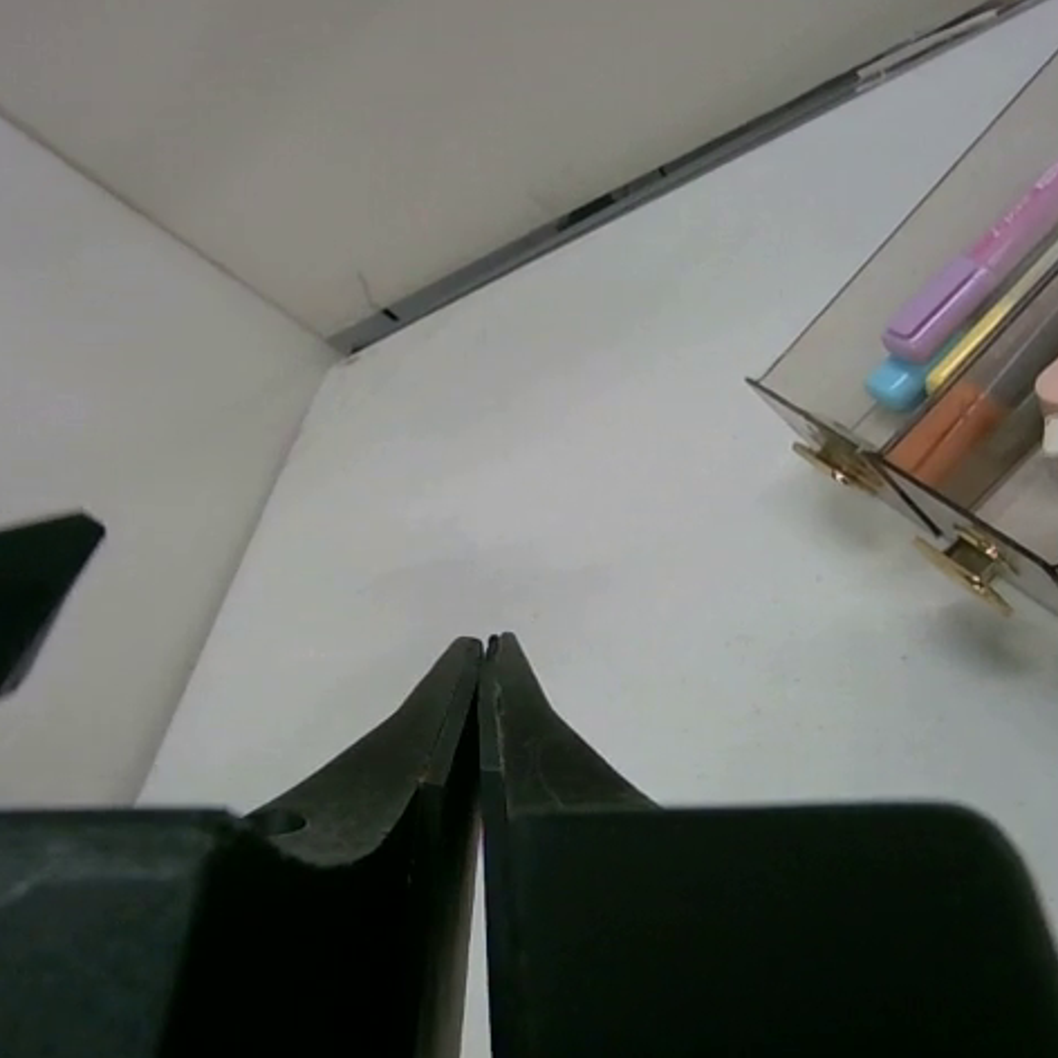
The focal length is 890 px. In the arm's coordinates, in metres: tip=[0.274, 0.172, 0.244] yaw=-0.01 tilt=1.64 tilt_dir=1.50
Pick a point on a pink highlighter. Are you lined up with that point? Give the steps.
Pink highlighter: pixel (969, 279)
Where the gripper would land if lowered vertically: (1006, 975)
Offset right in the image ≈ 0.096 m (measured in the arm's xy plane; from this camera angle, the point appears left of the landing spot)
Offset up in the image ≈ 0.231 m
Image right, in the arm's axes = (cos(yaw), sin(yaw)) = (cos(-0.01), sin(-0.01)) = (1.000, -0.010)
Image up, in the arm's axes = (-sin(yaw), cos(yaw)) = (0.010, 1.000)
Move = offset right × image right + offset up × image up = 0.096 × (1.000, -0.010) + 0.231 × (0.010, 1.000) = (0.098, 0.230) m
New position = tip + move = (0.274, 0.172) + (0.098, 0.230) = (0.372, 0.402) m
Length of the move = √(0.098² + 0.230²) = 0.250 m
Lined up (within 0.02 m)? 0.250 ≥ 0.02, so no
